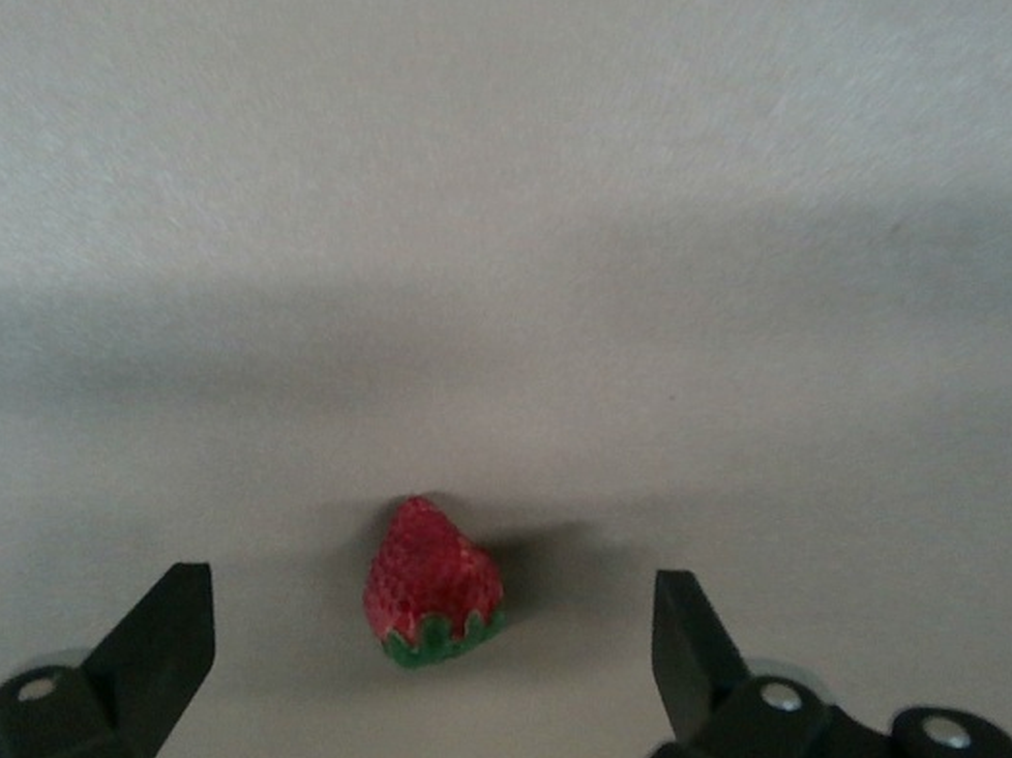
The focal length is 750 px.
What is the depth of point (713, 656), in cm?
11.8
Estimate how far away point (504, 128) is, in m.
0.170
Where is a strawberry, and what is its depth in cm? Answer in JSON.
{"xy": [430, 581], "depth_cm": 15.9}
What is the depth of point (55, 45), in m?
0.170
